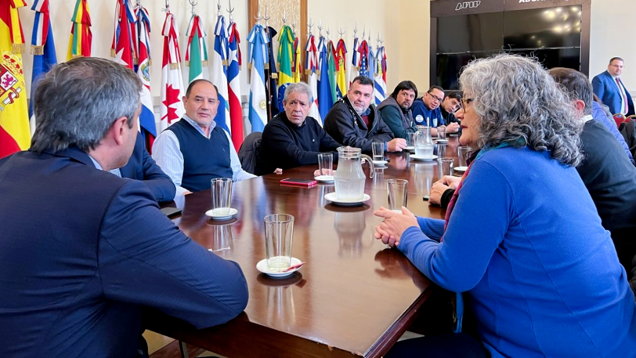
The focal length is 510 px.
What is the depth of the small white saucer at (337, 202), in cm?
186.4
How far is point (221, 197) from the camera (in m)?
1.69
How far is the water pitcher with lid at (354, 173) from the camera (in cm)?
186.8
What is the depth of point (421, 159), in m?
3.10
